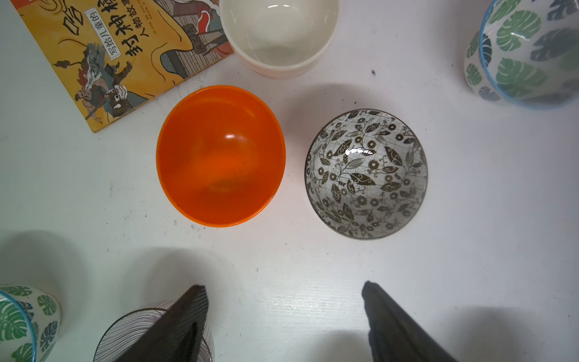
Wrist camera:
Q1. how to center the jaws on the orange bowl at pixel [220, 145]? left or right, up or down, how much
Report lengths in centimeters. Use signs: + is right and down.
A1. (-7.1, -1.8)

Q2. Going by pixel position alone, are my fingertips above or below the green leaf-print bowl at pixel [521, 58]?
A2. below

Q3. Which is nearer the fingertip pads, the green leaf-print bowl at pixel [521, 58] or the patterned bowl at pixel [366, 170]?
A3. patterned bowl

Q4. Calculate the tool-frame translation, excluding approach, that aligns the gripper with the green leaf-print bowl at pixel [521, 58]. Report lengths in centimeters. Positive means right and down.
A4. (27.9, -9.8)

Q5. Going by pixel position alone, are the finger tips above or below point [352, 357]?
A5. above

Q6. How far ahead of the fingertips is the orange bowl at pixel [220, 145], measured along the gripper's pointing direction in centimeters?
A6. 15.1

